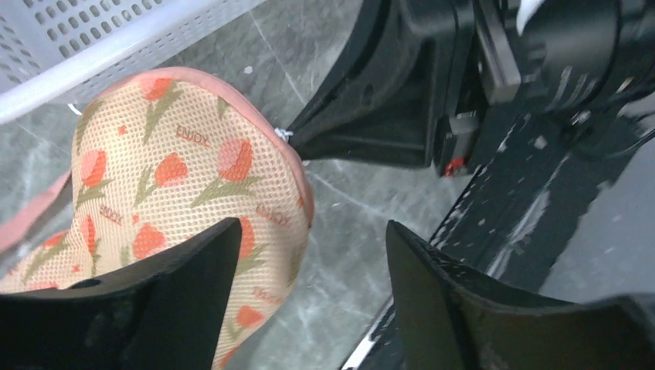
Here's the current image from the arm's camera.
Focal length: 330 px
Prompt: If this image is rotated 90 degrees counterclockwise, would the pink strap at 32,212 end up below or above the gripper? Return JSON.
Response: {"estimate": "below"}

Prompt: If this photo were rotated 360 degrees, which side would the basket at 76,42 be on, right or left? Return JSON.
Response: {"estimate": "left"}

